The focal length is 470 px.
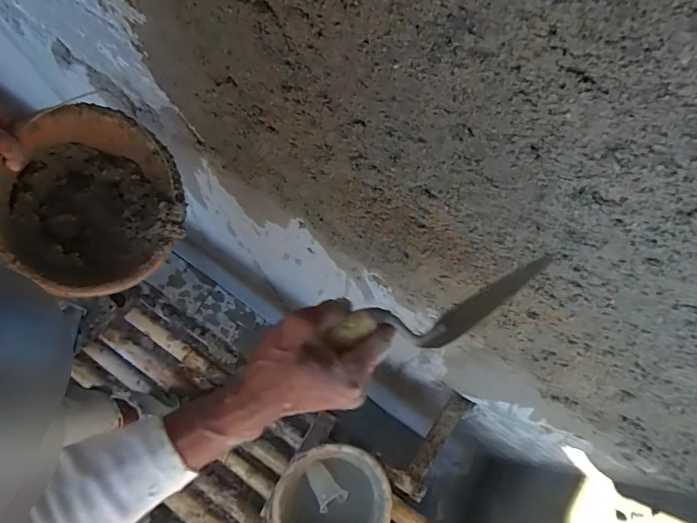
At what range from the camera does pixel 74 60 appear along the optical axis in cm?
106.6

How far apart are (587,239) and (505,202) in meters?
0.08

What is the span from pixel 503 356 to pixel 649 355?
0.981 ft

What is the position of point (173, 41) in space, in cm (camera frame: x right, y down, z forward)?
(-24.5, -30.6, 64.7)

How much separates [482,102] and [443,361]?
826mm

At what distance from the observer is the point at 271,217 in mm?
1040

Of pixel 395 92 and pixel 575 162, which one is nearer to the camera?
pixel 575 162

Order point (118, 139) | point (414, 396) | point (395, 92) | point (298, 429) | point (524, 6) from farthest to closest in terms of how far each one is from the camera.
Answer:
point (414, 396) > point (298, 429) > point (118, 139) > point (395, 92) > point (524, 6)

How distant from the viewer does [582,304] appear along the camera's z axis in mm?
540

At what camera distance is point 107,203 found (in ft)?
2.41

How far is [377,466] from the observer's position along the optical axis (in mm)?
1083

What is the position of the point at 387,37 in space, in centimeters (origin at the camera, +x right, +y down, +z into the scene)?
(3.1, -17.8, 38.2)

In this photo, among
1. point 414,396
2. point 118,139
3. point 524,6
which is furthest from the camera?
point 414,396

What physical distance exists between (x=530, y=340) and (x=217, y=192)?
0.80 metres

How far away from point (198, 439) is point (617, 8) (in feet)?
1.34

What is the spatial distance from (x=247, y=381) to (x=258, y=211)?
71.0 cm

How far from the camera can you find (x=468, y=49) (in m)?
0.33

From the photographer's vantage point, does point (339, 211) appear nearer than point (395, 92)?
No

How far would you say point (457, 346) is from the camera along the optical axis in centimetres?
94.1

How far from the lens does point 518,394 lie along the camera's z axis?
0.97 meters

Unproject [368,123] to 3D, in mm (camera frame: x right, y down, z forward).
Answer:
(20, -145, 502)

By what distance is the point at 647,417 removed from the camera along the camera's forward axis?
67.9 centimetres

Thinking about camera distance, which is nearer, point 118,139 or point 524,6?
point 524,6
